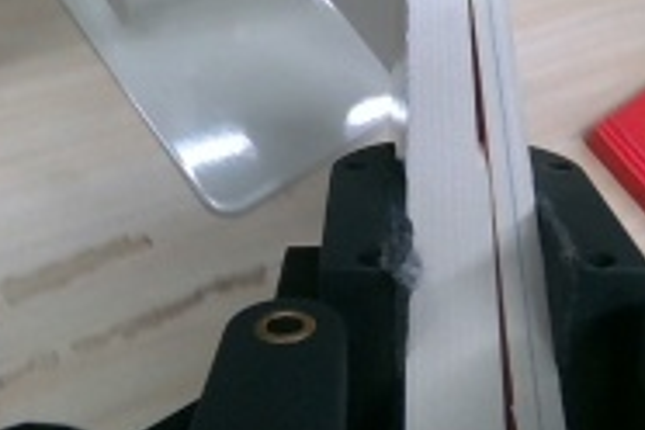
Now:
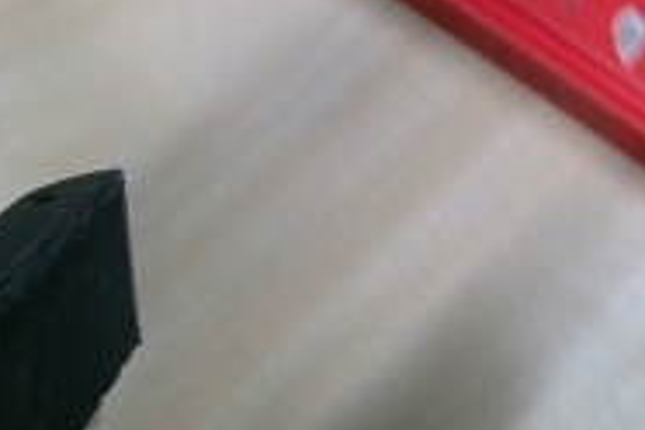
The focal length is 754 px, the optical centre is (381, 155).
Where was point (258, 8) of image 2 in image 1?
hidden
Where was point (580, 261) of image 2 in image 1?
out of view
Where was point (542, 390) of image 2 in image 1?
out of view
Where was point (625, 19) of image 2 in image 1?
out of view
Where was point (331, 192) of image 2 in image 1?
hidden
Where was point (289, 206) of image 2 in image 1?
hidden
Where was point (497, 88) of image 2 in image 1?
out of view
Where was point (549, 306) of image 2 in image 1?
out of view
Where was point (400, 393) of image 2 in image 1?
out of view
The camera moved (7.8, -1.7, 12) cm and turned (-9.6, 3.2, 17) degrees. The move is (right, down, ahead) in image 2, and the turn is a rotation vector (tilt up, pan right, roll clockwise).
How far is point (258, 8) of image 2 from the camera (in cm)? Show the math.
Match in image 1: hidden, so can't triangulate
Depth by eye ≈ 15.8 cm
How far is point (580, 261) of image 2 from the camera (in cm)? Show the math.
Match in image 1: out of view, so can't triangulate
Depth by eye ≈ 14.8 cm
